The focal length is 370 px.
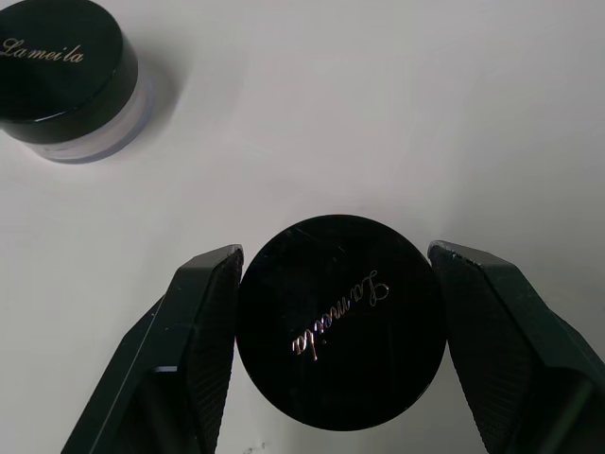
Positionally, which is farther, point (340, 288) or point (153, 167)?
point (153, 167)

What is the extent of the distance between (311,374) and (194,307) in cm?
2.9

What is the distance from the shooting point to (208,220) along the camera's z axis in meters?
0.132

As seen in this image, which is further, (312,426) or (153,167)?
(153,167)

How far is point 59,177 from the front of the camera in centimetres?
14.0

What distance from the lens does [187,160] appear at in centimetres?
14.1

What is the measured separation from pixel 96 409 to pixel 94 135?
0.106 m

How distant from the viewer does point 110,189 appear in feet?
0.452

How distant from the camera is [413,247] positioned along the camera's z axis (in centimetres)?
8.6

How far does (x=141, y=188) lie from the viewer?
0.137 meters

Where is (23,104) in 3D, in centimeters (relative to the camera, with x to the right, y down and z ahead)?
(-8.7, -3.7, 11.4)

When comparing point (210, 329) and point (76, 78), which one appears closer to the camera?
point (210, 329)

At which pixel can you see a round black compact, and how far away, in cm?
(340,344), 7.7 cm

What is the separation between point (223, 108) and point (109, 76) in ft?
0.139

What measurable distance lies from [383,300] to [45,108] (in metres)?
0.116

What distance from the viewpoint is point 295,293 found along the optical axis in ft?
0.269

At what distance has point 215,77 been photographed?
0.155m

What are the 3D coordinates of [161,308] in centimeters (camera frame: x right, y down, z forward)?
(-2.5, 1.5, 6.5)
